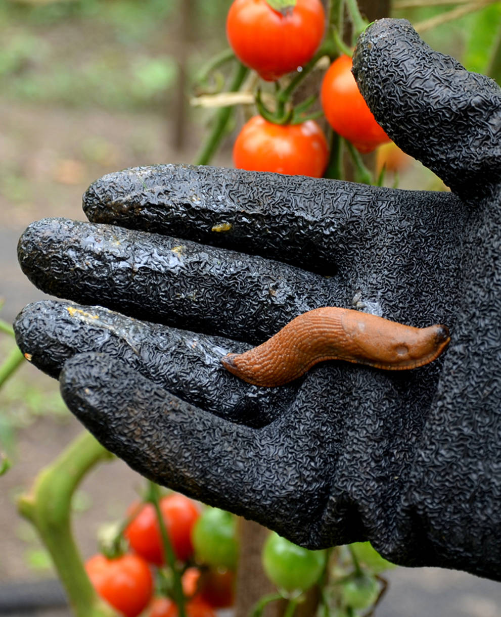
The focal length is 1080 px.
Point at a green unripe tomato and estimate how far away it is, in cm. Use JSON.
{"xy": [291, 564], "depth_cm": 44.8}
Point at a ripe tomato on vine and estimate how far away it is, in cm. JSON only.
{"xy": [349, 108], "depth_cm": 40.6}
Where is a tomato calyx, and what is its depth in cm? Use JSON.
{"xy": [287, 111], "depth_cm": 43.0}
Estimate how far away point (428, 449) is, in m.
0.36
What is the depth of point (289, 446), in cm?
37.7
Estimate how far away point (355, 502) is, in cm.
37.0
